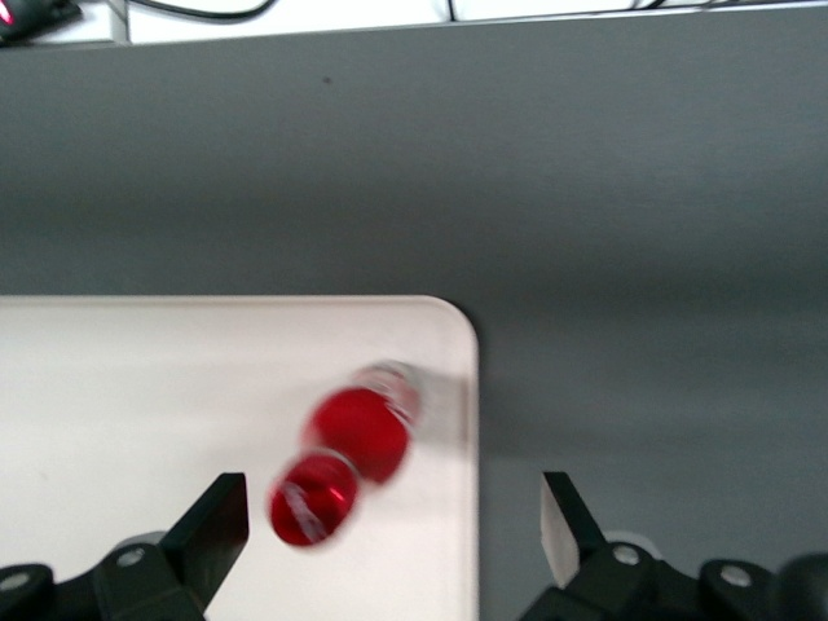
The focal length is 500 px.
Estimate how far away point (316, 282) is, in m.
0.343
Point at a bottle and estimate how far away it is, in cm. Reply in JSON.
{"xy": [355, 439], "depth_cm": 23.0}
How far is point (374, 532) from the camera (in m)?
0.342
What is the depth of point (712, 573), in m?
0.089
